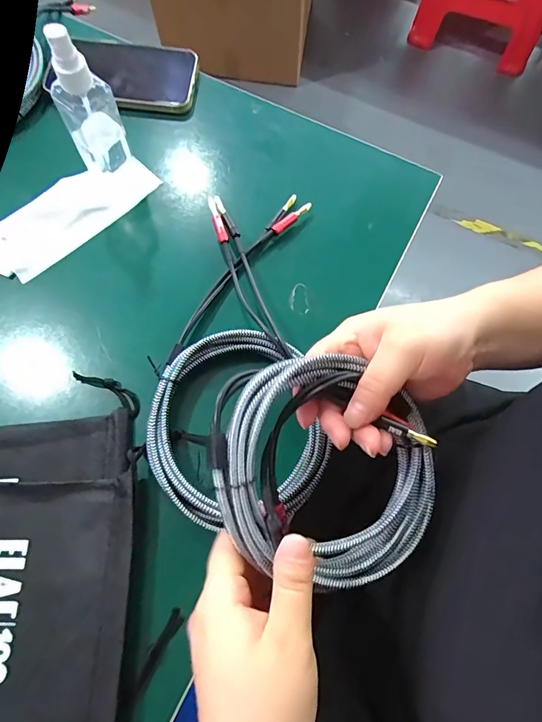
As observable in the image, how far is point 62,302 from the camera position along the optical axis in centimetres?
36.6

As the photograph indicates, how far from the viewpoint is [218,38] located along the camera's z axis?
4.072 ft

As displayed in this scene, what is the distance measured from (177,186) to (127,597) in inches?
13.62

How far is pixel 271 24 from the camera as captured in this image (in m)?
1.19

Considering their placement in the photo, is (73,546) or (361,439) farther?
(73,546)

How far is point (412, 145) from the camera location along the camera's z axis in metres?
1.36

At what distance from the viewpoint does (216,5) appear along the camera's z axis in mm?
1166

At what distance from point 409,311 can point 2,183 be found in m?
0.40

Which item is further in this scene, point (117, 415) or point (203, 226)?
point (203, 226)

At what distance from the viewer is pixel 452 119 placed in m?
1.30

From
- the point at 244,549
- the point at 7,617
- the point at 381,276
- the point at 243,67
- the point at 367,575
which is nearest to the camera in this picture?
the point at 244,549

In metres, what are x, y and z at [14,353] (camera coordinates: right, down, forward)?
(-0.217, -0.006, 0.352)

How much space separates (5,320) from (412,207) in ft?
1.25

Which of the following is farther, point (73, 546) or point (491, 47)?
point (491, 47)

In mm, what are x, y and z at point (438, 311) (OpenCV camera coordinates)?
(110, -32, 273)

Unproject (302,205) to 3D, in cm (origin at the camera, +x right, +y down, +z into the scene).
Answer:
(3.0, -14.5, 38.6)

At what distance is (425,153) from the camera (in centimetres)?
134.3

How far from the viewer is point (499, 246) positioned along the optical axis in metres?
1.20

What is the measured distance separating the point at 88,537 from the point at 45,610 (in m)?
0.06

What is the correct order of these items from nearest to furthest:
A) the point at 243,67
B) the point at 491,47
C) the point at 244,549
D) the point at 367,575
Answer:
the point at 244,549 → the point at 367,575 → the point at 243,67 → the point at 491,47

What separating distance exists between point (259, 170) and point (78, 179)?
17.0 cm

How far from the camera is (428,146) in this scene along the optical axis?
4.380 ft

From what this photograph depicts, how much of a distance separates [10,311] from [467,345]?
0.37m
